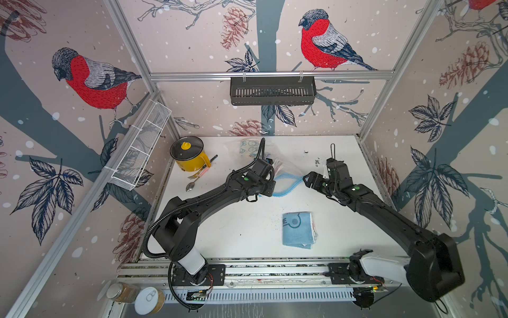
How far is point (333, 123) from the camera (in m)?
1.208
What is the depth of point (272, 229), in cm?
86.5
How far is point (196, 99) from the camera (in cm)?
107.8
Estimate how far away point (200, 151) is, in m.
1.000
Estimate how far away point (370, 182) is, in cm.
102.9
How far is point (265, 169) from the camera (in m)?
0.681
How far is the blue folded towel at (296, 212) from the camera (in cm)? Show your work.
Real size ≈ 12.9 cm
Endpoints: (282, 213), (311, 212)
Size in the image = sqrt((311 - 282)^2 + (213 - 212)^2) = 29 px
Focal length ≈ 190 px
Distance from the camera = focal length * real size / size in the image = 190 * 12.9 / 29 = 84.5 cm
